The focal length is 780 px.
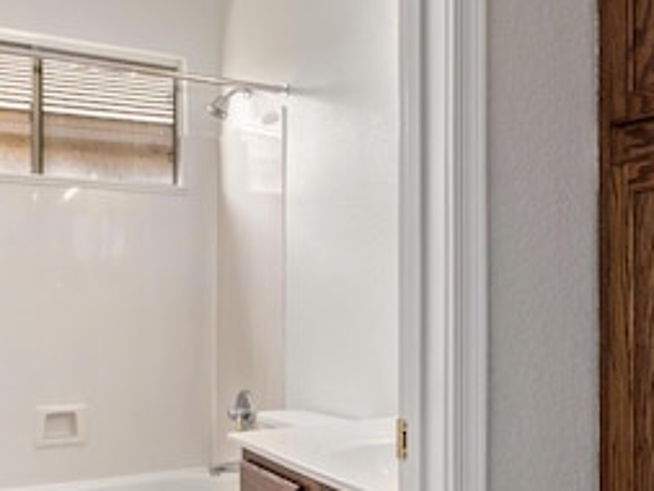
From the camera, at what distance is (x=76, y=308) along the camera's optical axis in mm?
3226

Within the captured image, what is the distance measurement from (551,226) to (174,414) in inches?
98.6

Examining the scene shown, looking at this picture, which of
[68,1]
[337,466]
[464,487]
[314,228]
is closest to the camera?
[464,487]

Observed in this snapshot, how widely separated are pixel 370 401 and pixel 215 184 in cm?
155

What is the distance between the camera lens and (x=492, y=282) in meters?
1.18

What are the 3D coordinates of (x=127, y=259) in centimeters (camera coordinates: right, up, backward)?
(-88, -7, -335)

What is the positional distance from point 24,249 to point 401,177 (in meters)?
2.35

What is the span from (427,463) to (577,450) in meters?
0.28

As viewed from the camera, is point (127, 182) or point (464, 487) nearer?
point (464, 487)

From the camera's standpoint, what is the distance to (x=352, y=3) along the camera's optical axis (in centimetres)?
255

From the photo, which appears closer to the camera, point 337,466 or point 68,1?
point 337,466

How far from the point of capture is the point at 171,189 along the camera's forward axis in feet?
11.3

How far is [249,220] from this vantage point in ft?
10.6

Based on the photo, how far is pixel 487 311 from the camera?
117 centimetres

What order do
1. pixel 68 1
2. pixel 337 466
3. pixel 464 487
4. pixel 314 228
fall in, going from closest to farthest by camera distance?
pixel 464 487
pixel 337 466
pixel 314 228
pixel 68 1

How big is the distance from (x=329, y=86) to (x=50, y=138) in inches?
52.2

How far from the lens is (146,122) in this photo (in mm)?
3461

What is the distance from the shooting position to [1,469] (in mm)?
3010

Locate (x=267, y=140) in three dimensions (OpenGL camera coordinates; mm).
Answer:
(-244, 409, -3112)

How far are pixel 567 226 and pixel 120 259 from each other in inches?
95.7

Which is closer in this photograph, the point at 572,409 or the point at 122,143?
the point at 572,409

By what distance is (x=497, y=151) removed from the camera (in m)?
1.20

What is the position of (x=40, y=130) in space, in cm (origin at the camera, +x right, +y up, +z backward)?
(-121, 48, -324)
